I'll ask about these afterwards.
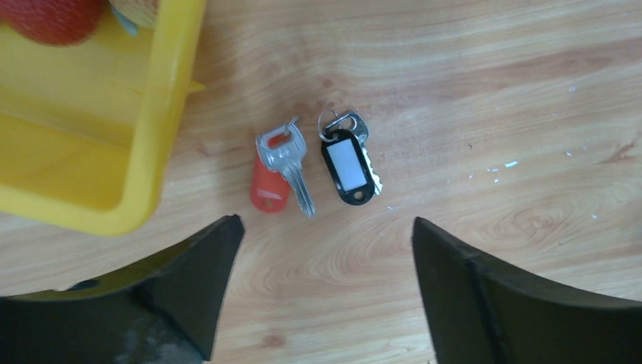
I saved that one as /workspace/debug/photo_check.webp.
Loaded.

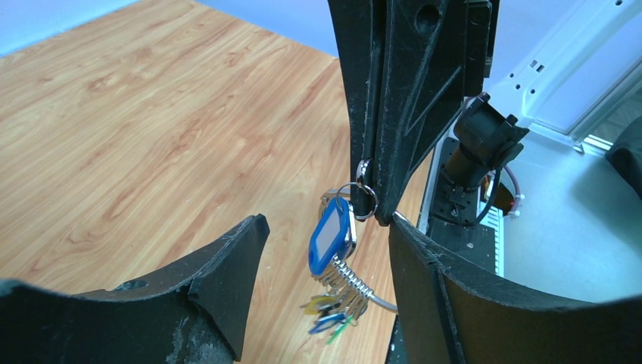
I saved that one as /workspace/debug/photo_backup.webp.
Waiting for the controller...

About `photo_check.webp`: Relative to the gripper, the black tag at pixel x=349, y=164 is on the right.
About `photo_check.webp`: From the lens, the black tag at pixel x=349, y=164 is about 19.0 cm away.
